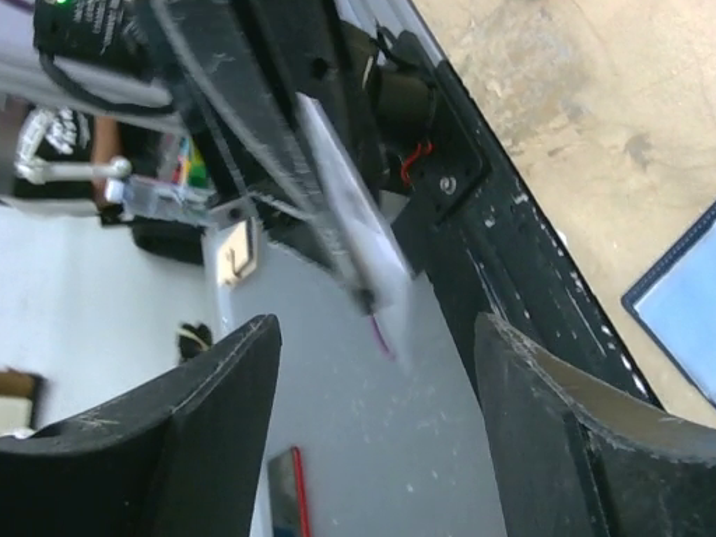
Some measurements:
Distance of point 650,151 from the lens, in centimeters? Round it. 30 cm
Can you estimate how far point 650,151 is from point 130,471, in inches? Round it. 12 in
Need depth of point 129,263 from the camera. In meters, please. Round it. 2.83 m
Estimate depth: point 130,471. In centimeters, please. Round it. 7 cm
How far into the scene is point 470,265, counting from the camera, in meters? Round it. 0.40 m
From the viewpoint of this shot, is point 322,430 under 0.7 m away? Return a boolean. true
